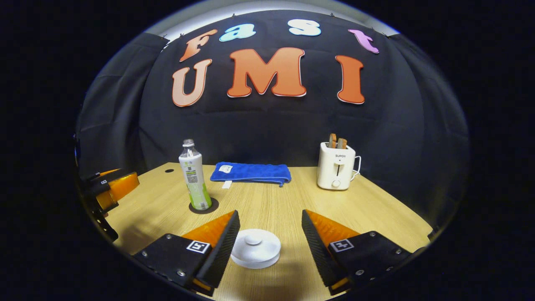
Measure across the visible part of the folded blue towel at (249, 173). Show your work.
Real span ~ 32.6 cm
Edges: (212, 172), (291, 176)
Span in pixels = sqrt((291 - 212)**2 + (176 - 172)**2) = 79 px
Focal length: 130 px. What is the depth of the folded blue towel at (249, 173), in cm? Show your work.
Distance from the camera = focal length * real span / span in pixels = 130 * 32.6 / 79 = 53.6 cm
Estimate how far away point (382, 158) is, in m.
0.551
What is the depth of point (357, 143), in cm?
59.9
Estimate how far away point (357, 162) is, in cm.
62.8
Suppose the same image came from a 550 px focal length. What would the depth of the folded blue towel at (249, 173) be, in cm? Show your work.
Distance from the camera = focal length * real span / span in pixels = 550 * 32.6 / 79 = 227.0 cm
